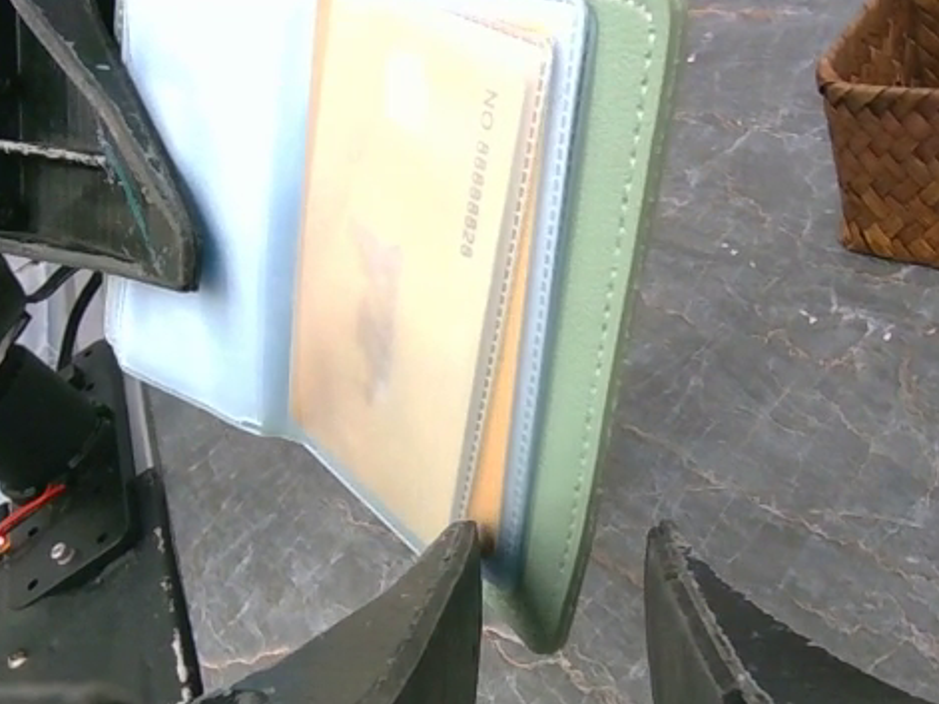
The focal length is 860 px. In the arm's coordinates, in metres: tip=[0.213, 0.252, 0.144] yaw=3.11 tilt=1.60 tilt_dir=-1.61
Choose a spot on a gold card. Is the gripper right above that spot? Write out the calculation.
Gold card: pixel (419, 76)
Where the gripper would land: (562, 536)
Offset right in the image ≈ 0.001 m
Offset up in the image ≈ 0.041 m
Image right, in the arm's axes = (cos(yaw), sin(yaw)) = (cos(3.11), sin(3.11)) = (-1.000, 0.032)
Image up, in the arm's axes = (-sin(yaw), cos(yaw)) = (-0.032, -1.000)
Move = offset right * image right + offset up * image up = 0.001 * (-1.000, 0.032) + 0.041 * (-0.032, -1.000) = (-0.002, -0.041) m
New position = tip + move = (0.213, 0.252) + (-0.002, -0.041) = (0.211, 0.211) m
Distance to move = sqrt((-0.002)^2 + (-0.041)^2) = 0.041 m
Lined up (within 0.02 m)? 0.041 >= 0.02, so no
